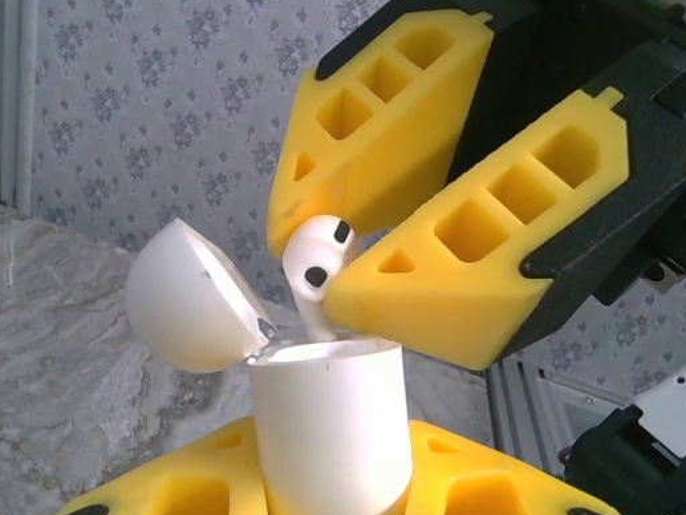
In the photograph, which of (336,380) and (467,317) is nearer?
(336,380)

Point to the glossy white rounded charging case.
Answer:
(332, 424)

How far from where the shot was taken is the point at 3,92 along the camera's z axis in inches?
26.05

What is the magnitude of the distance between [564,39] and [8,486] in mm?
416

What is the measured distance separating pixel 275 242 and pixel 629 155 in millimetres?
62

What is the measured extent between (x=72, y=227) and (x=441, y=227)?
785 mm

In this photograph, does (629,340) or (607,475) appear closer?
(607,475)

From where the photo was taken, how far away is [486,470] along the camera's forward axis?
0.07 meters

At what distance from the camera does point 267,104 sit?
643 millimetres

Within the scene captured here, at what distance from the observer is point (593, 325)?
0.69 m

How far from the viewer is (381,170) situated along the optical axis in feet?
0.35

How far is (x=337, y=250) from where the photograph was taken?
3.65 inches

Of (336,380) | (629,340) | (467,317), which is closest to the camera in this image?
(336,380)

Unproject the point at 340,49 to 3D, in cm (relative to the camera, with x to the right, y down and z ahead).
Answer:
(-0.1, -4.5, 11.3)

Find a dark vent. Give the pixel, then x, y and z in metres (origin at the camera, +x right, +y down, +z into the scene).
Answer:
(317,278), at (-0.004, 0.004, 0.091)

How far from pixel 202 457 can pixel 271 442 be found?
0.045 feet

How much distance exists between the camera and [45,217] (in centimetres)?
75.2

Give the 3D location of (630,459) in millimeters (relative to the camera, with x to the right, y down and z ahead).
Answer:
(195, 137, 359)

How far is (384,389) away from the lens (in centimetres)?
6.5
